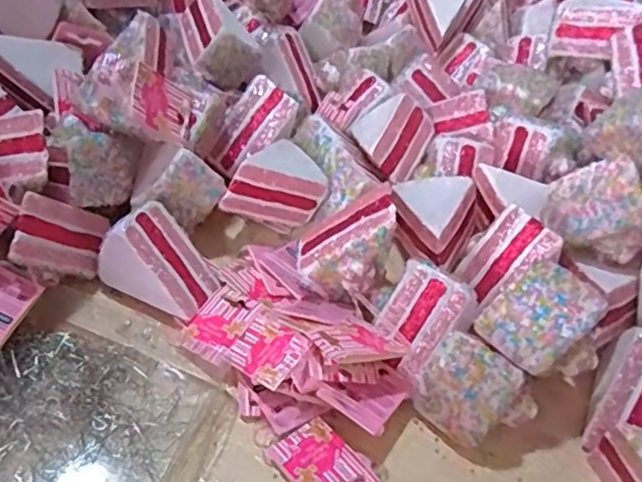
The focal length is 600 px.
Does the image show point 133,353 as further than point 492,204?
No

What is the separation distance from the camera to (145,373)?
42.3 cm

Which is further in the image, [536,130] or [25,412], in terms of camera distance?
[536,130]

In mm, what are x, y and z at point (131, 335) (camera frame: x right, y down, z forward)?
(-147, 73, 446)

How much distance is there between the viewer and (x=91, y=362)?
420 mm

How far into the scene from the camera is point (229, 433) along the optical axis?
1.323ft

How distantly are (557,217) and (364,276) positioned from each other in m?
0.15

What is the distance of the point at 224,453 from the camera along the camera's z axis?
15.43 inches

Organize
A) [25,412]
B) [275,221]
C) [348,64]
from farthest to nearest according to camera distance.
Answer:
[348,64]
[275,221]
[25,412]

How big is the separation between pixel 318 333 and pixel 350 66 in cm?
36.2

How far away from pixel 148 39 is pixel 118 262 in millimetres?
180

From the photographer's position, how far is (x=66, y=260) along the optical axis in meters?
0.45

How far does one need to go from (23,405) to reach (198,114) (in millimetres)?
270

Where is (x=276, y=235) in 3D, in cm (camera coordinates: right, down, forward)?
(-4.3, -0.4, 55.6)

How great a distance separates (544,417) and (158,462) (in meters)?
0.28

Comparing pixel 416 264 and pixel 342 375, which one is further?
pixel 416 264

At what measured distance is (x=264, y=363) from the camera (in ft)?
1.36

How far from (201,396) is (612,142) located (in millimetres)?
394

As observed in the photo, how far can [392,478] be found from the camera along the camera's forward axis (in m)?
0.39

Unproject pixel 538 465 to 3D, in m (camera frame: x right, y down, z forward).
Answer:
(0.145, 0.153, 0.419)

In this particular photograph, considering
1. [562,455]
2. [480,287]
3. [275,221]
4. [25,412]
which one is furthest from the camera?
[275,221]

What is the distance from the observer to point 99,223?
1.541 ft

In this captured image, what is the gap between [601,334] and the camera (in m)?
0.45
